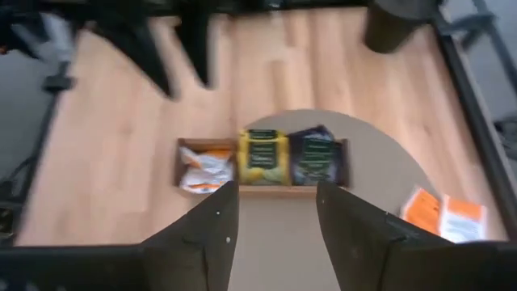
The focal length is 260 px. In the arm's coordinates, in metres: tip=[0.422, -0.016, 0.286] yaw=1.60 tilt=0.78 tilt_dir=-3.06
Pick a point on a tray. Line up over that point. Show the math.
Tray: pixel (179, 153)
Where the gripper would land: (275, 244)
Offset right in the picture ≈ -0.130 m
Offset up in the picture ≈ 0.114 m
Picture right, in the arm's axes = (cos(yaw), sin(yaw)) = (cos(1.60), sin(1.60)) = (-0.029, 1.000)
Picture up, in the arm's axes = (-sin(yaw), cos(yaw)) = (-1.000, -0.029)
Move = offset right * picture right + offset up * picture up = -0.130 * (-0.029, 1.000) + 0.114 * (-1.000, -0.029) = (-0.110, -0.133) m
New position = tip + move = (0.422, -0.016) + (-0.110, -0.133) = (0.312, -0.149) m
Distance to move = sqrt((-0.110)^2 + (-0.133)^2) = 0.173 m
Lined up to begin with (within 0.02 m)? 0.173 >= 0.02, so no
